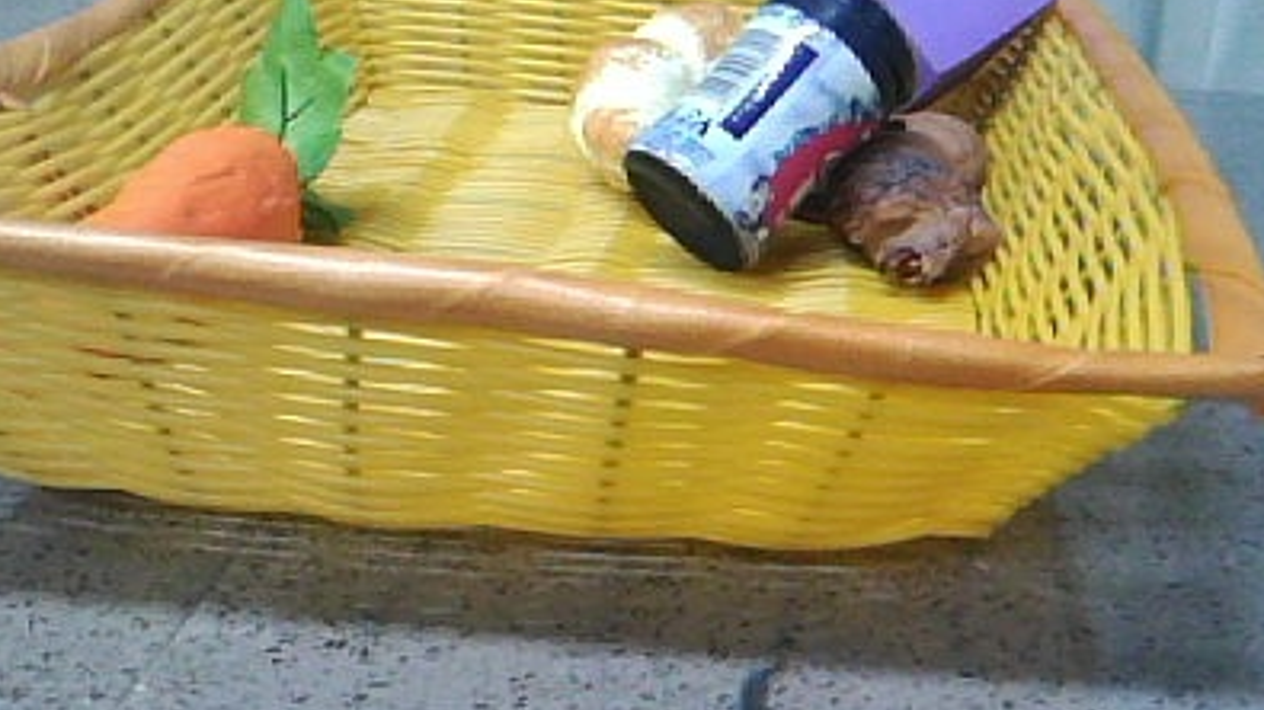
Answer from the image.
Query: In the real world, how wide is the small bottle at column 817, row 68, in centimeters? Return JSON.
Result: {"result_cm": 4.2}
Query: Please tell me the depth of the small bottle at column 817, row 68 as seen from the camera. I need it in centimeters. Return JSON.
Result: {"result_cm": 42.8}
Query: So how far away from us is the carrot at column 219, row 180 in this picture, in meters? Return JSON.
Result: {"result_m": 0.385}
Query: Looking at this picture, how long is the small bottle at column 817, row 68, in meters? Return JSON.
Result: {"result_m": 0.085}
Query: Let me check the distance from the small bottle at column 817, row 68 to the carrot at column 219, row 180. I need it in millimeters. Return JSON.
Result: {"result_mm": 160}
